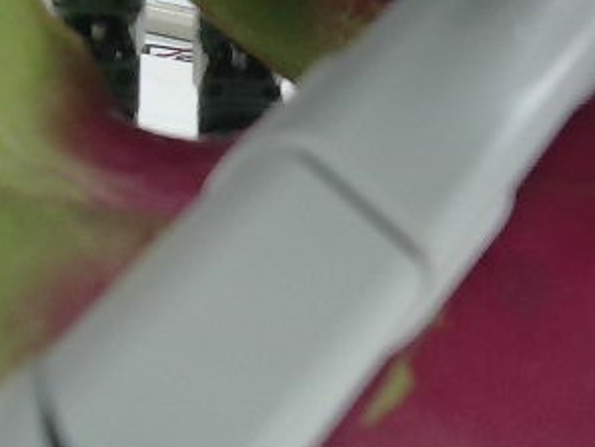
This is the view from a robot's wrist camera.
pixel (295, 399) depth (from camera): 0.063 m.
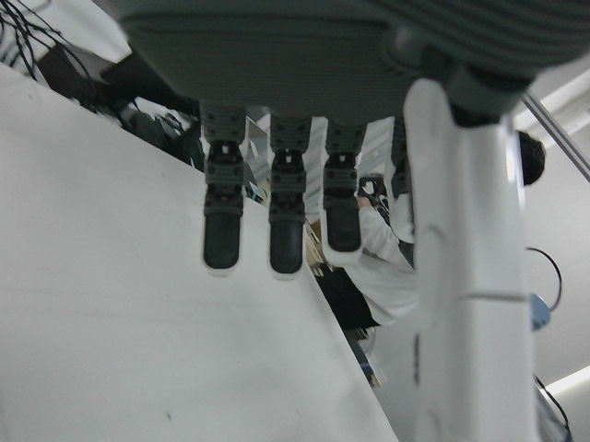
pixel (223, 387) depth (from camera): 0.518 m.
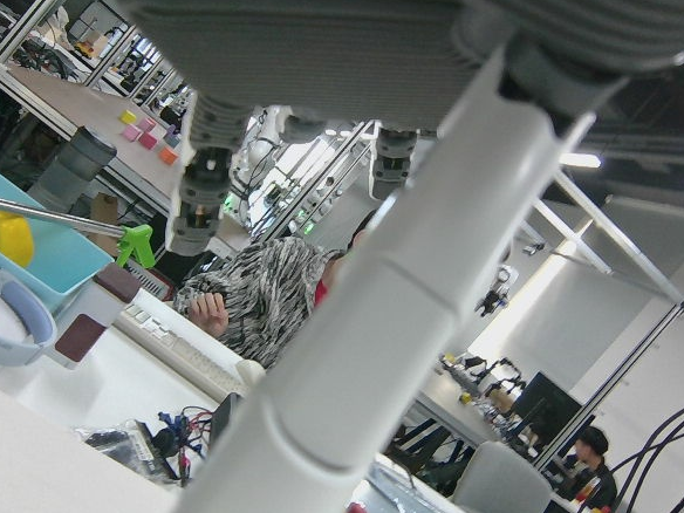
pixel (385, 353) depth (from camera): 0.062 m.
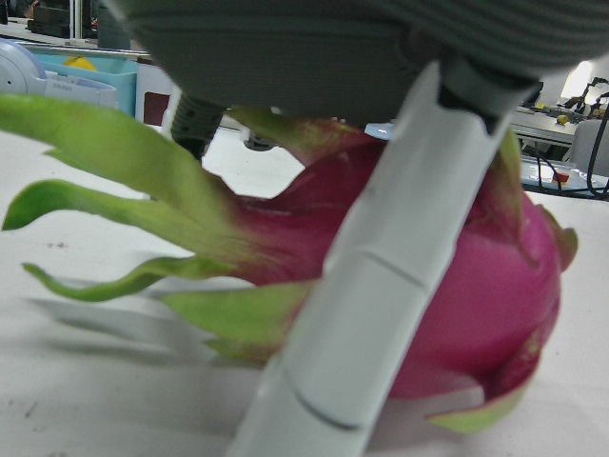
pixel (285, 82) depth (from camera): 0.085 m.
